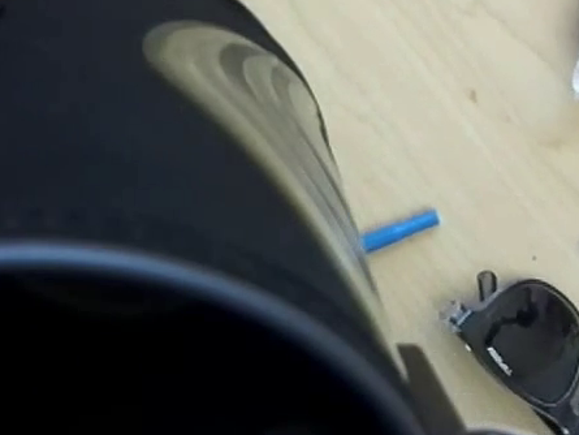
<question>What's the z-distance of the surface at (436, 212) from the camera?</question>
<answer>39.9cm</answer>
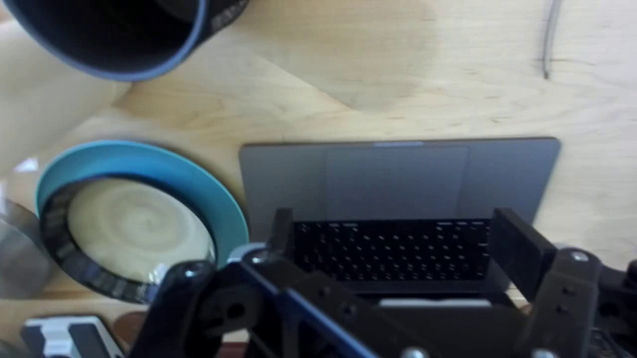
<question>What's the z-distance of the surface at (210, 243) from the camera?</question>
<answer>45.8cm</answer>
